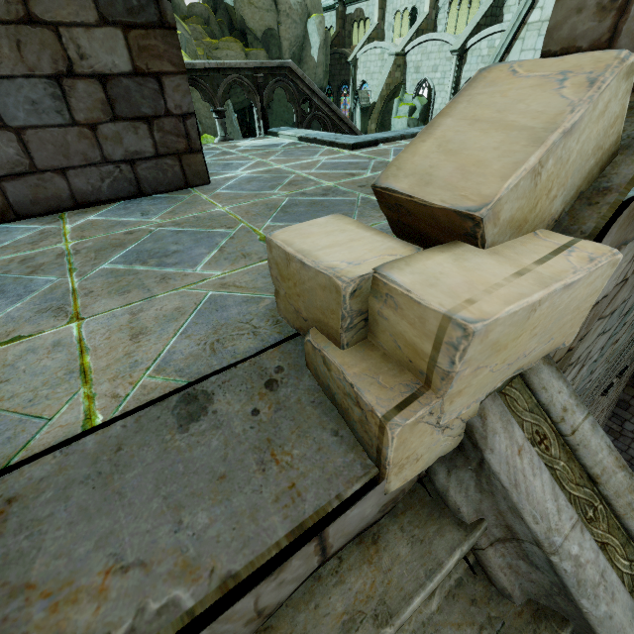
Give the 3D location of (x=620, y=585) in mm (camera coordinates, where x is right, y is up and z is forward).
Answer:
(948, -840, 990)

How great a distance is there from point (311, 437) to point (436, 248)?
2.41 feet

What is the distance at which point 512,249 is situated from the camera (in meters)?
1.01

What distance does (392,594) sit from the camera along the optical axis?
0.96 m

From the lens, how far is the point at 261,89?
6.29 metres

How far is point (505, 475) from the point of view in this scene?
101 cm

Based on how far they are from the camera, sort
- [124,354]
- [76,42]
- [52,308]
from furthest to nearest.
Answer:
[76,42] → [52,308] → [124,354]

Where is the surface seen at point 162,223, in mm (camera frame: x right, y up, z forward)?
(-1266, 769, 2605)

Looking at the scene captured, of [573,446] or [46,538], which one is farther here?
[573,446]

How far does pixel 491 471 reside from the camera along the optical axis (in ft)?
3.42

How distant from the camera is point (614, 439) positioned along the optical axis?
11.9 meters

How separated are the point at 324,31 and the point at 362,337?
38.4 meters

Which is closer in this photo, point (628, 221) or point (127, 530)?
point (127, 530)

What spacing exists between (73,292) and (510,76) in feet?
7.40

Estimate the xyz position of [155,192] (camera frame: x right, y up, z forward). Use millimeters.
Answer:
(-1683, 1292, 3295)

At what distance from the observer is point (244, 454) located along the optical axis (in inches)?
38.2

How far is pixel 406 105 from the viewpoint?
27672 mm

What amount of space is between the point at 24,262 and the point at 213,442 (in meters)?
2.11

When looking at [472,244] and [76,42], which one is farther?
[76,42]

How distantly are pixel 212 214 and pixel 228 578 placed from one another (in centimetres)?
259

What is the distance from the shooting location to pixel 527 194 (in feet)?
3.21

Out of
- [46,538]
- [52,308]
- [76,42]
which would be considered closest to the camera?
[46,538]

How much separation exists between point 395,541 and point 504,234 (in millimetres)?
1074
